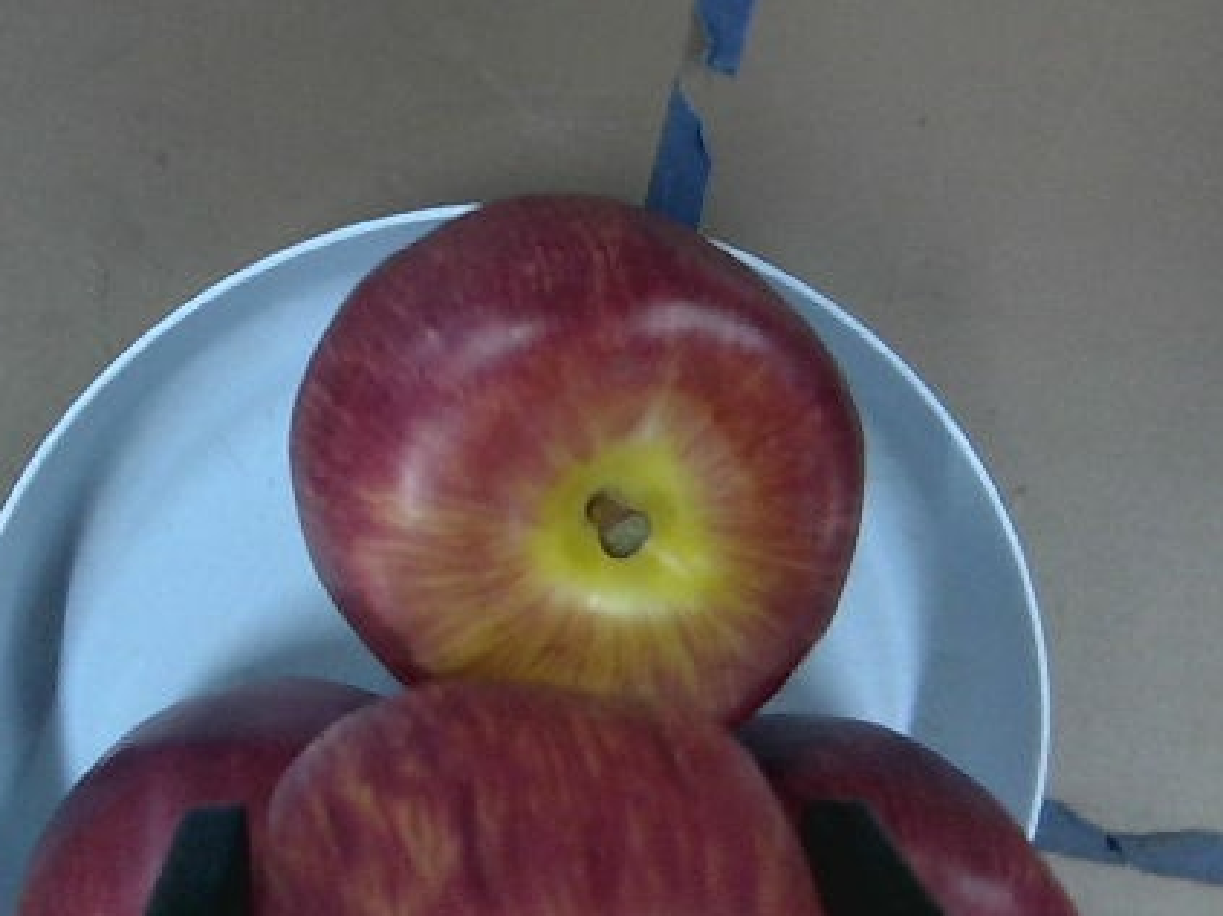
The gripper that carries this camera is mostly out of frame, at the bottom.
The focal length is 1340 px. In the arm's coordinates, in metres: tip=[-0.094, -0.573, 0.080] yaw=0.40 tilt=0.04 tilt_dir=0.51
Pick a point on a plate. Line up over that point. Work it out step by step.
Plate: at (143, 579)
Going straight down, the gripper lands at: (475, 671)
Error right in the picture ≈ -0.058 m
Error up in the picture ≈ 0.020 m
Picture right, in the arm's axes = (cos(yaw), sin(yaw)) = (cos(0.40), sin(0.40)) = (0.921, 0.389)
Picture up, in the arm's axes = (-sin(yaw), cos(yaw)) = (-0.389, 0.921)
Move = error right * picture right + error up * picture up = -0.058 * (0.921, 0.389) + 0.020 * (-0.389, 0.921) = (-0.061, -0.004) m
Goal = tip + move = (-0.094, -0.573) + (-0.061, -0.004) = (-0.155, -0.577) m
Distance to move = sqrt((-0.061)^2 + (-0.004)^2) = 0.061 m
Lined up already (within 0.02 m)? 0.061 >= 0.02, so no
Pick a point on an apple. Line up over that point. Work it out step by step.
Apple: at (579, 458)
Going straight down, the gripper lands at: (475, 671)
Error right in the picture ≈ 0.008 m
Error up in the picture ≈ 0.050 m
Picture right, in the arm's axes = (cos(yaw), sin(yaw)) = (cos(0.40), sin(0.40)) = (0.921, 0.389)
Picture up, in the arm's axes = (-sin(yaw), cos(yaw)) = (-0.389, 0.921)
Move = error right * picture right + error up * picture up = 0.008 * (0.921, 0.389) + 0.050 * (-0.389, 0.921) = (-0.012, 0.049) m
Goal = tip + move = (-0.094, -0.573) + (-0.012, 0.049) = (-0.106, -0.524) m
Distance to move = sqrt((-0.012)^2 + 0.049^2) = 0.050 m
Lined up already (within 0.02 m)? 0.050 >= 0.02, so no
